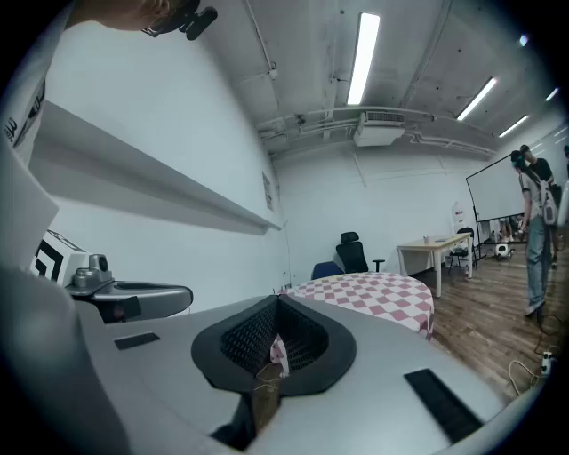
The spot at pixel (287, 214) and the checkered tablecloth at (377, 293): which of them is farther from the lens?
the spot at pixel (287, 214)
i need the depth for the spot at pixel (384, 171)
7 feet
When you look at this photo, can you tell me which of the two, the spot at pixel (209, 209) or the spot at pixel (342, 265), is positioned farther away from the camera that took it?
the spot at pixel (342, 265)
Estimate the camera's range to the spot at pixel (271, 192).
7 feet
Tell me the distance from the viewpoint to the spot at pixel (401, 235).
7 feet
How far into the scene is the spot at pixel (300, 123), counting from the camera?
5 feet
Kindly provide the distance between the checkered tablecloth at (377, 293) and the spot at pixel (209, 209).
4 feet
